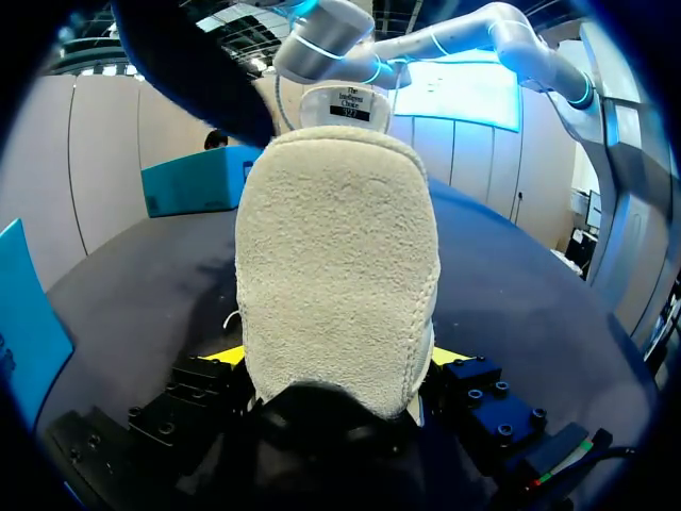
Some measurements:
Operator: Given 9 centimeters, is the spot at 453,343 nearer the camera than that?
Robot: No
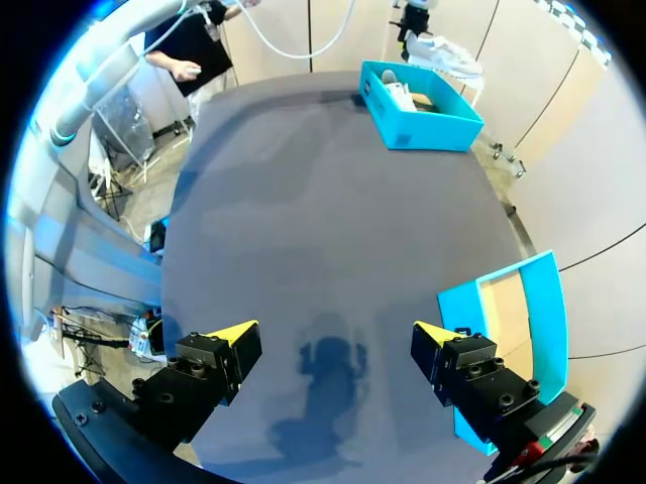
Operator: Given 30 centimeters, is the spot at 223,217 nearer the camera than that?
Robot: No
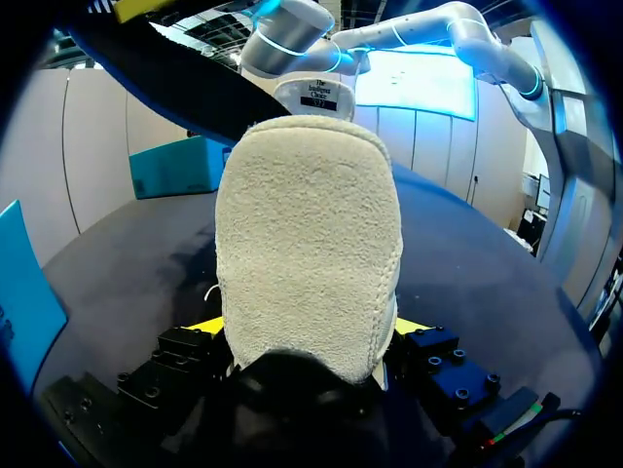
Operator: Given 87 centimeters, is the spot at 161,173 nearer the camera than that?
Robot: Yes
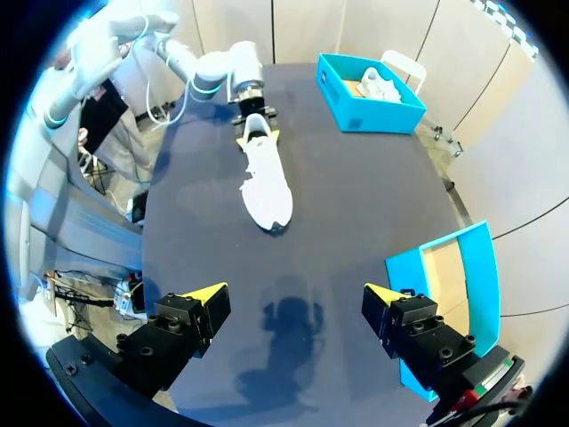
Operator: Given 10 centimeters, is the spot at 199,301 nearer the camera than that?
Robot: Yes
